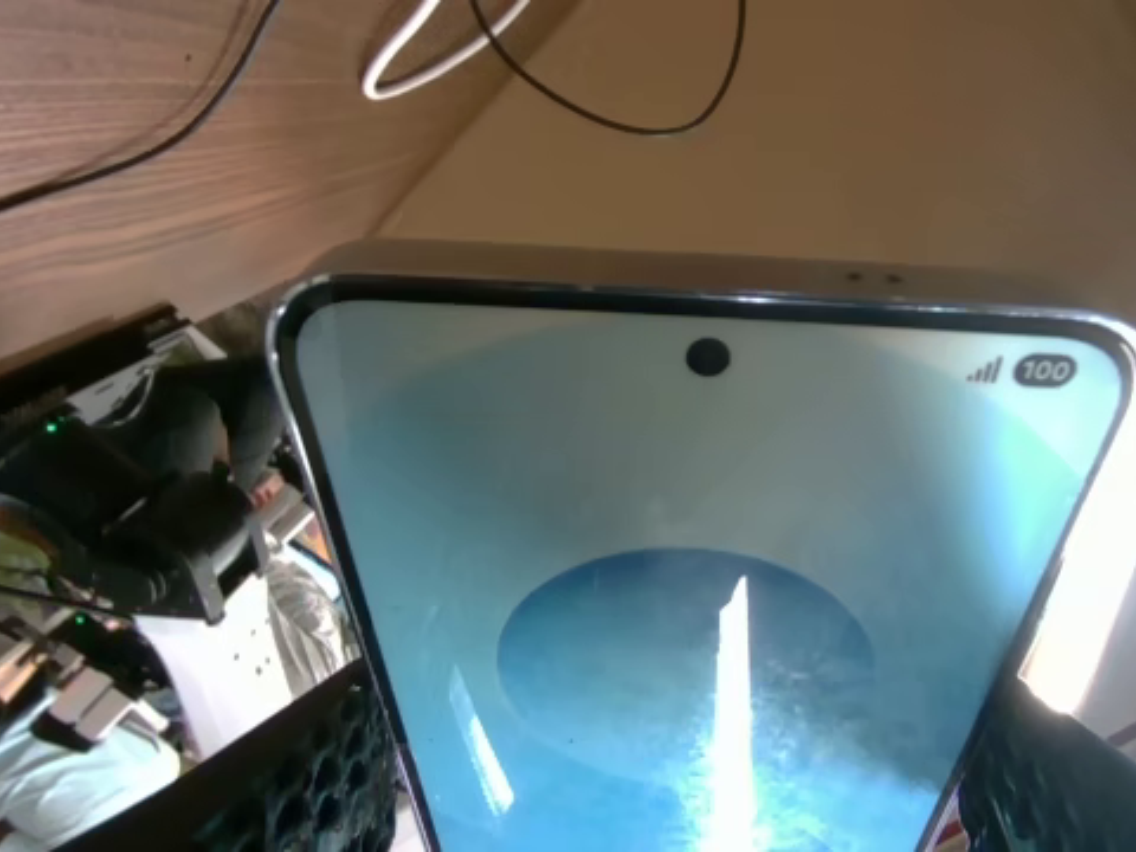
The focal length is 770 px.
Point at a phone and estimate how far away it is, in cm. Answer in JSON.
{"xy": [699, 507], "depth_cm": 6.9}
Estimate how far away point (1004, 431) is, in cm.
6.4
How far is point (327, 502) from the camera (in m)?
0.07
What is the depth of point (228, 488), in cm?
48.8
